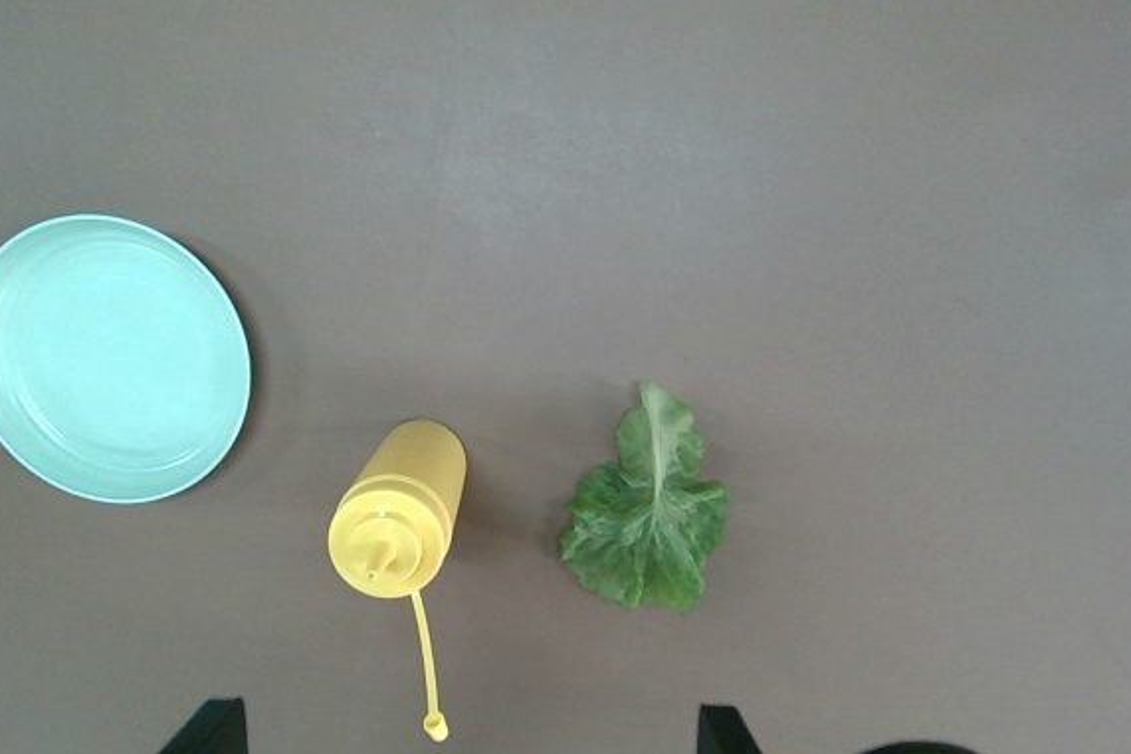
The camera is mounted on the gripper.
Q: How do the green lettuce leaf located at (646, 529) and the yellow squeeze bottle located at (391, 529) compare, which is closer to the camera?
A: yellow squeeze bottle
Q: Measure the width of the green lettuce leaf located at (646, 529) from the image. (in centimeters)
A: 10.8
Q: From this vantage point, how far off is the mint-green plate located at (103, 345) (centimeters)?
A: 54.0
